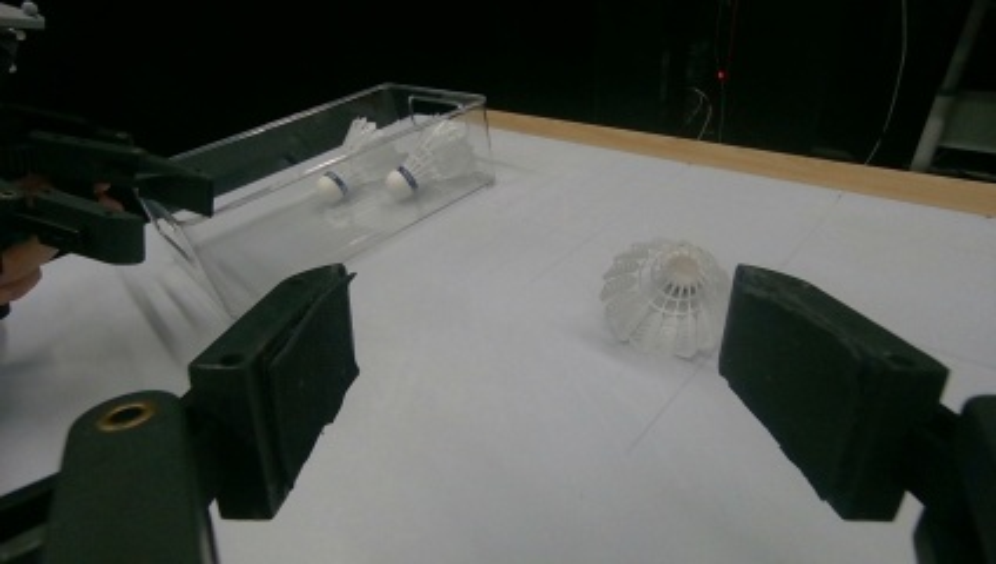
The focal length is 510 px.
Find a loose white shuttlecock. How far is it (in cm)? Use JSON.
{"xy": [663, 297], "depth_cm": 26.8}
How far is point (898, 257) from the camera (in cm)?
29.9
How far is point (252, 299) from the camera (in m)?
0.342
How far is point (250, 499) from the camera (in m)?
0.068
